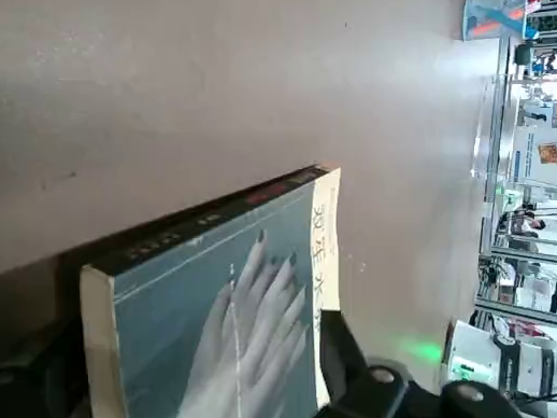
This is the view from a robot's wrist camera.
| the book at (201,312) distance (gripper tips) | 0.005 meters |
